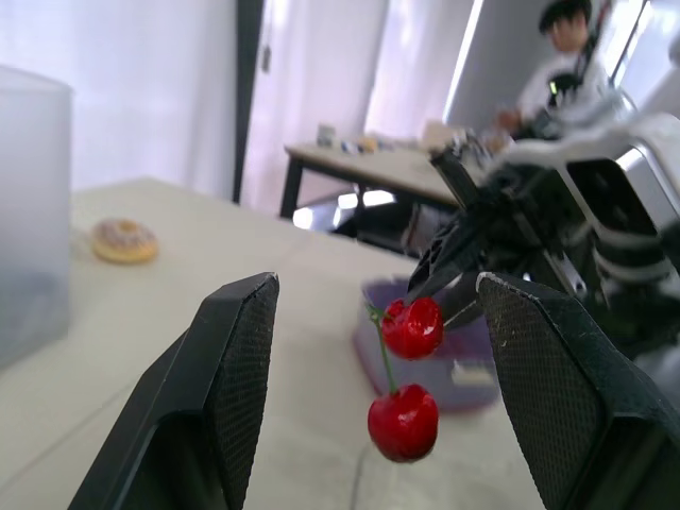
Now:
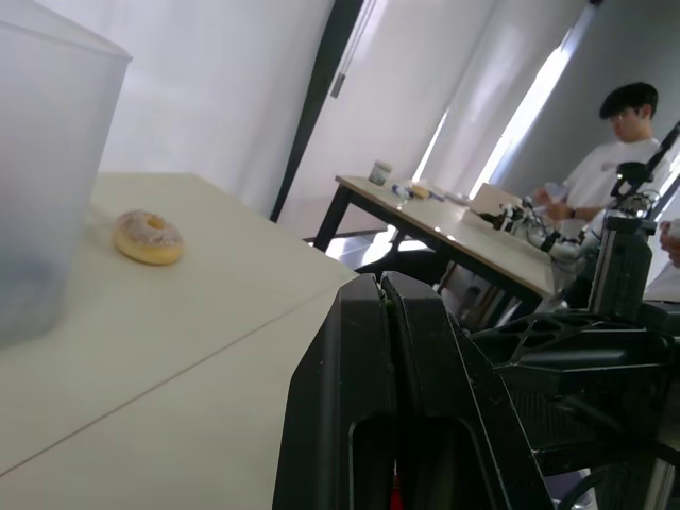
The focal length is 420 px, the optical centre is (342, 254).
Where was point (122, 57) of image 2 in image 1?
[67, 91]
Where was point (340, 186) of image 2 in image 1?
[290, 156]
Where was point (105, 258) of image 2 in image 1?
[92, 267]
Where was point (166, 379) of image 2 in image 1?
hidden
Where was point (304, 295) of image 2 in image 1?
[274, 261]
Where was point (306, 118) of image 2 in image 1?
[242, 97]
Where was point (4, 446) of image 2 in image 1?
[63, 417]
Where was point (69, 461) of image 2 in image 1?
[115, 418]
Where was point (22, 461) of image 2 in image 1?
[80, 424]
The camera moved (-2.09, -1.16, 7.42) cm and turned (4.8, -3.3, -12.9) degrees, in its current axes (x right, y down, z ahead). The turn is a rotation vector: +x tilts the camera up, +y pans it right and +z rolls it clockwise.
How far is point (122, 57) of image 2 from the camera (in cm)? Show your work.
Same point in image 1: (67, 91)
Lens distortion: small
With the camera's turn undone = (67, 91) rotated by (-4.8, 3.3, 12.9) degrees = (145, 84)
Shift in y = 84 - 57 = 27 px
Pixels from centre = 84 - 254 = -170 px
Depth = (focal length × move down - pixels from centre × move ahead) / shift = (420 × (-1.16) - (-170) × 7.42) / 27 = (-487.2 - (-1261.4)) / 27 = 774.2 / 27 = 28.7 cm
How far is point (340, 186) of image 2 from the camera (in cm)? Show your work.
Same point in image 1: (290, 156)
Lens distortion: small
With the camera's turn undone = (290, 156) rotated by (-4.8, 3.3, 12.9) degrees = (334, 186)
Shift in x = 334 - 340 = -6 px, too small to triangulate
Estimated depth ≈ 139.2 cm
